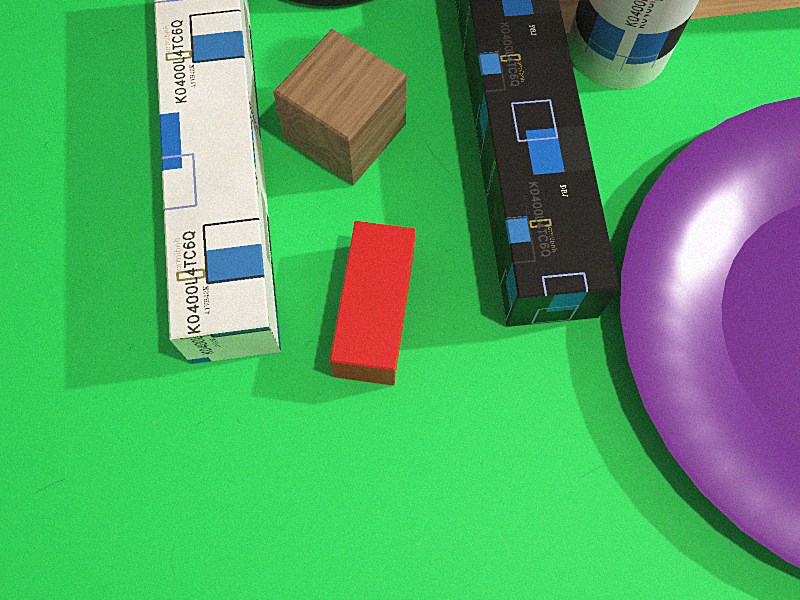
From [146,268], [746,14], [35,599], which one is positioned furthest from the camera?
[746,14]

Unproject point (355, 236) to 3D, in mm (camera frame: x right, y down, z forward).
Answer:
(-20, -28, 354)

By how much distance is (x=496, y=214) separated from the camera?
0.365 m

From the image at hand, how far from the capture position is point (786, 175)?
0.386m

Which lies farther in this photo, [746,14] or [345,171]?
[746,14]

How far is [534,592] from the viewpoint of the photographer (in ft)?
1.082

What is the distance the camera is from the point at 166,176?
0.351 m

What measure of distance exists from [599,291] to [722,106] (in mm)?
146

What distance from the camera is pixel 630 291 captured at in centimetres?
35.6

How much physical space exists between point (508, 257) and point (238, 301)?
4.55 inches

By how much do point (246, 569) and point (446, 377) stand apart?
11.7 cm

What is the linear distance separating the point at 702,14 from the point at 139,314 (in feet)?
1.077

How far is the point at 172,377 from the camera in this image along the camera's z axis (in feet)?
1.181

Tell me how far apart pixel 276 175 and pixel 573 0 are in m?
0.187

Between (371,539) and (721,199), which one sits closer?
(371,539)

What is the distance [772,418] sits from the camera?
1.151ft

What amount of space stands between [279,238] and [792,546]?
10.11 inches

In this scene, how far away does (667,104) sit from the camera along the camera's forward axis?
1.345 ft

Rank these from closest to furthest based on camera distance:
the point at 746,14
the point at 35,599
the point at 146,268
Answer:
1. the point at 35,599
2. the point at 146,268
3. the point at 746,14

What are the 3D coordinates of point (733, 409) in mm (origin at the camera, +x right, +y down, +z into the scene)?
(144, 47, 348)

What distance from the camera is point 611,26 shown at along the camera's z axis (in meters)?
0.375

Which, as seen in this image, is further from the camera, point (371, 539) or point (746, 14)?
point (746, 14)

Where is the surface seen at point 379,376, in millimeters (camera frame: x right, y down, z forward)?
(-9, 33, 347)
